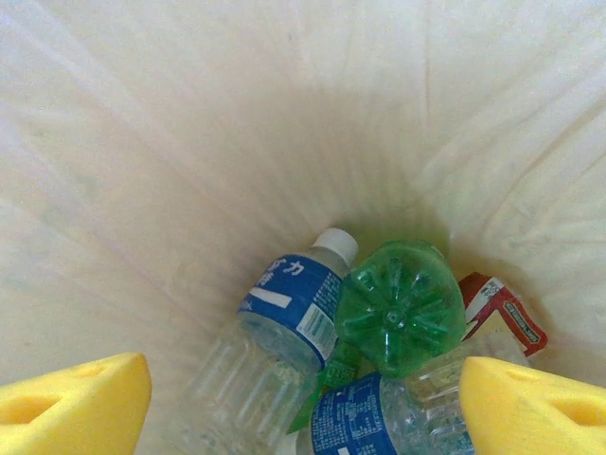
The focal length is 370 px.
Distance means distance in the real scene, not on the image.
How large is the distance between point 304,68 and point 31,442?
0.433 feet

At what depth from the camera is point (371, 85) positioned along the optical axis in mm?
149

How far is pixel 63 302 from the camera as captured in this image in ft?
0.502

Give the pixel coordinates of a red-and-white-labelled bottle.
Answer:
(502,320)

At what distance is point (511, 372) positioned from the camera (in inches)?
3.15

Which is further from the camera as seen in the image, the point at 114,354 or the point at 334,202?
the point at 334,202

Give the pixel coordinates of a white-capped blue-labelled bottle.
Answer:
(275, 332)

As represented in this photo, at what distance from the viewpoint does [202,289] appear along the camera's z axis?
0.719ft

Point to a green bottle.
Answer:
[400,308]

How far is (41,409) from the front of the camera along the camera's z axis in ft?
0.236

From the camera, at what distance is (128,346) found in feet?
0.611

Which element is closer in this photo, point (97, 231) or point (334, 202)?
point (97, 231)

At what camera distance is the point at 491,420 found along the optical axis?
0.261 feet

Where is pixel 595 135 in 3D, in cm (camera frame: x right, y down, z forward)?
(9.9, -3.2, 12.5)

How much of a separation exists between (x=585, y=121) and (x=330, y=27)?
9.2 cm

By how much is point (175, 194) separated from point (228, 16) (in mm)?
81

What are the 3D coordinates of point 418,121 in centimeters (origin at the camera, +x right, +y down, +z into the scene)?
(5.1, -4.9, 16.6)

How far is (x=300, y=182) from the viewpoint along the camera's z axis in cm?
20.6

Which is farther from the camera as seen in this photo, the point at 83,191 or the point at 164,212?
the point at 164,212

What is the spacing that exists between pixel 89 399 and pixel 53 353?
0.364 ft
